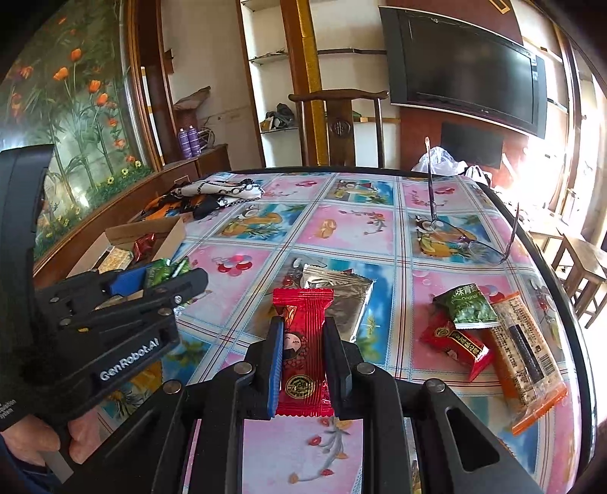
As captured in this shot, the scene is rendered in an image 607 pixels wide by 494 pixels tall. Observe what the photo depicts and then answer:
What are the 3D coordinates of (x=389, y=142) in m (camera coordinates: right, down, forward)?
(0.590, -0.782, 1.301)

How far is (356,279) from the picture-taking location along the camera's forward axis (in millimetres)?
206

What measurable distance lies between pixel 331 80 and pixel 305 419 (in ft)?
5.202

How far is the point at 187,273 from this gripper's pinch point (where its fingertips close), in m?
0.084

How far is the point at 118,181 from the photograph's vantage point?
94.8cm

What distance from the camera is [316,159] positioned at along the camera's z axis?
4.585 ft

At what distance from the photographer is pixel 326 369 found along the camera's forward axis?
9.3 cm

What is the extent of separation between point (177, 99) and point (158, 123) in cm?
38.3

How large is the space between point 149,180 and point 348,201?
4.113 feet

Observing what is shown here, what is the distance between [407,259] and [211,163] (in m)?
1.577

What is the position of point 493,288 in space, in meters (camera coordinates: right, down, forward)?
(0.213, 0.029, 0.189)

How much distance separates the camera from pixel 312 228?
33.0 centimetres

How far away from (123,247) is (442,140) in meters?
1.673

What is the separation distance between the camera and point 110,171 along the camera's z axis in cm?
90.0

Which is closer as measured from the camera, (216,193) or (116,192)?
(216,193)

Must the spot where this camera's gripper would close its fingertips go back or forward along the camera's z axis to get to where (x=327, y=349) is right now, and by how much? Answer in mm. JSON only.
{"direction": "back", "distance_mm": 38}

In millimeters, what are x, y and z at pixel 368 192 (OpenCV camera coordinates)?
(134, -136, 423)

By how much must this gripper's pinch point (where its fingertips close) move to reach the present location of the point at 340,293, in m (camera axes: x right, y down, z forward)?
(0.034, -0.010, 0.064)

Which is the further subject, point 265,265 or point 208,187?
point 208,187

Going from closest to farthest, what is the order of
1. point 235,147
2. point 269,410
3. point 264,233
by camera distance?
point 269,410, point 264,233, point 235,147

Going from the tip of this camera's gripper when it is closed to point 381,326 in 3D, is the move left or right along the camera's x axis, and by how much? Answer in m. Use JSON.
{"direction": "right", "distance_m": 0.071}

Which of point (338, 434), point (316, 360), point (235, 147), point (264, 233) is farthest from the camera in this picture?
point (235, 147)

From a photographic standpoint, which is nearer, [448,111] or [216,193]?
[216,193]

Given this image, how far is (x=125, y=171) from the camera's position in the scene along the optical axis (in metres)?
0.984

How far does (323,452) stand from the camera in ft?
0.377

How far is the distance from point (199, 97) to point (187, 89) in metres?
0.225

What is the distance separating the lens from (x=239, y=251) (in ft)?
1.006
